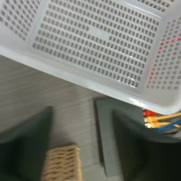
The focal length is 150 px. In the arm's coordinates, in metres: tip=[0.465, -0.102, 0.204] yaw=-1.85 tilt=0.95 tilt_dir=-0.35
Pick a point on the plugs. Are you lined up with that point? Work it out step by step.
Plugs: pixel (151, 121)
Where the gripper would land if lowered vertically: (74, 105)
Offset right in the picture ≈ 0.168 m
Offset up in the picture ≈ -0.036 m
Picture right, in the arm's axes = (cos(yaw), sin(yaw)) = (cos(-1.85), sin(-1.85)) = (-0.276, -0.961)
Picture up, in the arm's axes = (-sin(yaw), cos(yaw)) = (0.961, -0.276)
Move = offset right × picture right + offset up × picture up = 0.168 × (-0.276, -0.961) + (-0.036) × (0.961, -0.276) = (-0.081, -0.152) m
Goal = tip + move = (0.465, -0.102) + (-0.081, -0.152) = (0.384, -0.254) m
Distance to move = √((-0.081)² + (-0.152)²) = 0.172 m
Lined up (within 0.02 m)? 0.172 ≥ 0.02, so no
